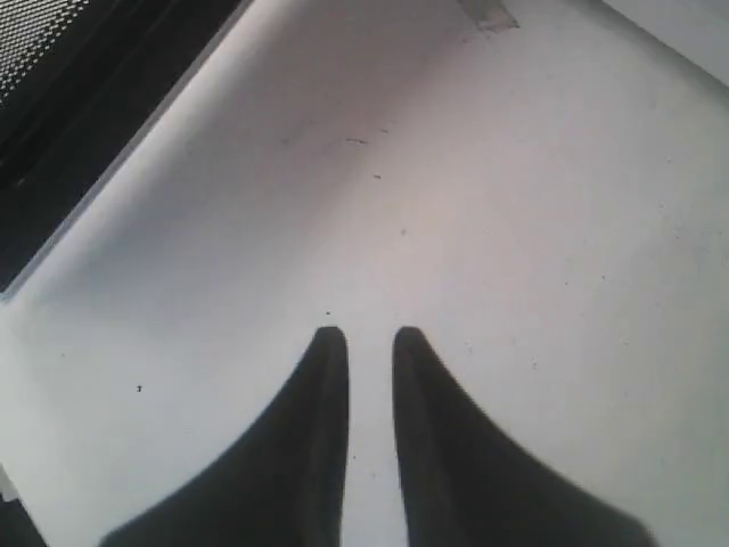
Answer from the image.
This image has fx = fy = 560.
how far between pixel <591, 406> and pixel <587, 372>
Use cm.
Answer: 1.6 cm
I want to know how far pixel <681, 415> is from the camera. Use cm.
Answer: 25.7 cm
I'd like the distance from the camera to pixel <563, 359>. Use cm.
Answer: 27.3 cm
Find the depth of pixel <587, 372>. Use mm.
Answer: 269 mm
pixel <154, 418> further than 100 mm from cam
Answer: Yes
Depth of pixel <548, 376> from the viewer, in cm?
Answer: 27.1 cm
